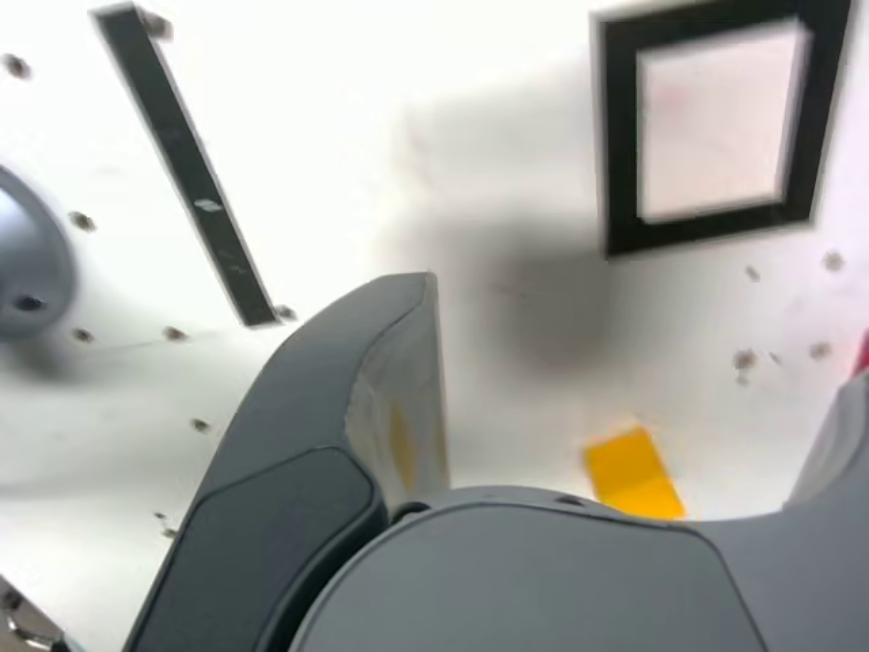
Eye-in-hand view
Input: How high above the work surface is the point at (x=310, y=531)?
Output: 0.195m.
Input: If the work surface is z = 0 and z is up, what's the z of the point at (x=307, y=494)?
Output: 0.189m.
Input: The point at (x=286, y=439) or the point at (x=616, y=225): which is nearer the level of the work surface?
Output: The point at (x=616, y=225).
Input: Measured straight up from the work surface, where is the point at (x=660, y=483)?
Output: 0.038m.
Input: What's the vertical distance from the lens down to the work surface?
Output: 0.235m.
